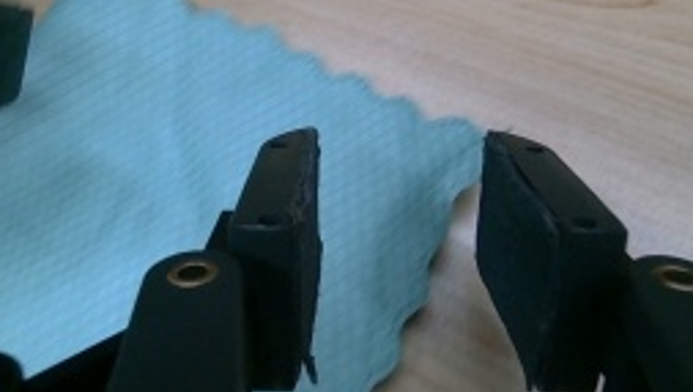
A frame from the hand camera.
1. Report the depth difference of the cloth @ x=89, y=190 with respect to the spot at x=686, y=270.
7.9 cm
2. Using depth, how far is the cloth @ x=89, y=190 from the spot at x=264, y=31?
6.0 cm
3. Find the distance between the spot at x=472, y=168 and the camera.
13.2 cm
